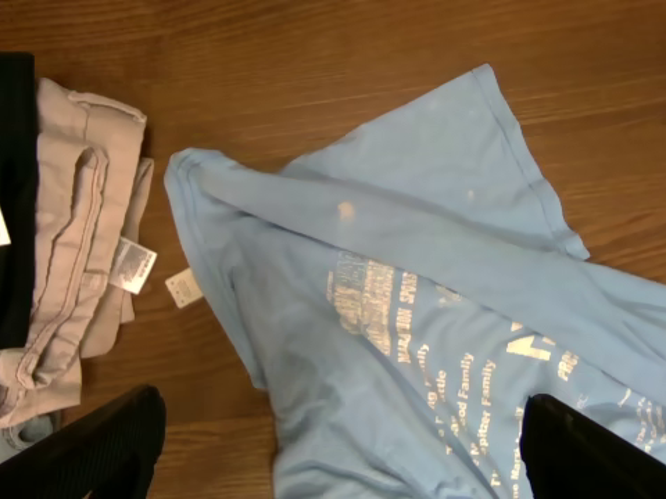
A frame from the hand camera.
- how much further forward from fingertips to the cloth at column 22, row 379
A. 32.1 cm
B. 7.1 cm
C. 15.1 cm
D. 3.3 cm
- C.
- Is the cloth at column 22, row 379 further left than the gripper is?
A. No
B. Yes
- B.
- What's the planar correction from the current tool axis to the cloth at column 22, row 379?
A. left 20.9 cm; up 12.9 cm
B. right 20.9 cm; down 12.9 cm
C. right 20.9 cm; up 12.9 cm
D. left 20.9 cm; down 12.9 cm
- D.
